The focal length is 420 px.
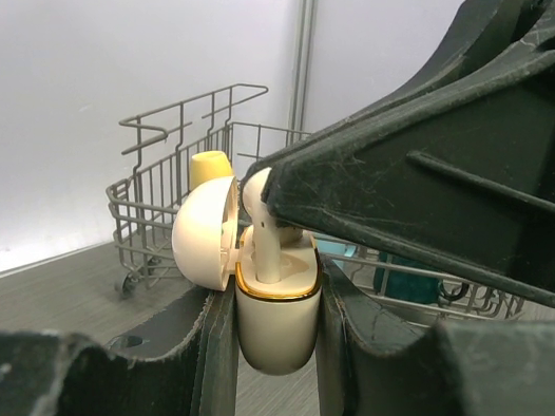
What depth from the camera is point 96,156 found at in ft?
2.242

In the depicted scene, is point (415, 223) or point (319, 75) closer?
point (415, 223)

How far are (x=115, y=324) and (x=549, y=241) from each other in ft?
1.637

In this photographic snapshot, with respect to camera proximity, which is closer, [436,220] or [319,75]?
[436,220]

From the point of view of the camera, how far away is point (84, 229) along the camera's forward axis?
705mm

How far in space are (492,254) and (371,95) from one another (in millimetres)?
855

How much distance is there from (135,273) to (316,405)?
29.0 cm

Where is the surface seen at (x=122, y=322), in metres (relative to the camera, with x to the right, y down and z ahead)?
(-0.190, 0.141, 0.510)

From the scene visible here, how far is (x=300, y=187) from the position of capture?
0.091 meters

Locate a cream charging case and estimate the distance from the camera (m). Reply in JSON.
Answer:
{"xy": [275, 321], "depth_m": 0.102}

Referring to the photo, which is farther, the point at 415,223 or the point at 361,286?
the point at 361,286

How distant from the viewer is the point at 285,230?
0.108 metres

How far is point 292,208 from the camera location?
91 mm

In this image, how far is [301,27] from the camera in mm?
954

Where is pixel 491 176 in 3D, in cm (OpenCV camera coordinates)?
(5.5, -0.8, 10.5)

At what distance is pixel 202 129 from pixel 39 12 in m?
0.334

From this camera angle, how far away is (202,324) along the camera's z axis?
8.5 centimetres

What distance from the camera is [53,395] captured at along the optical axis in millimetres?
33
